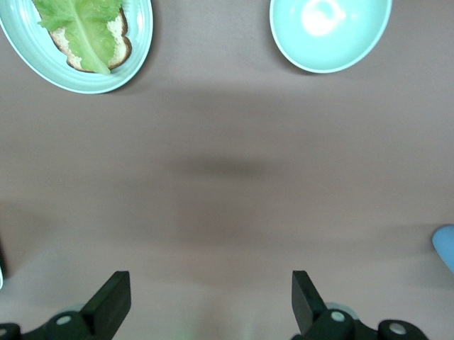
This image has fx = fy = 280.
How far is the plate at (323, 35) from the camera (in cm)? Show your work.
Physical size ≈ 12.4 cm
Opposite edges: (273, 36), (381, 36)
Apparent size = 381 - 273 = 108 px
Depth = focal length * physical size / apparent size = 280 * 12.4 / 108 = 32.1 cm
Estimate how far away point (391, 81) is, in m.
0.387
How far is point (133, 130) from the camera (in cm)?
42.9
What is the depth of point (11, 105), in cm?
41.9
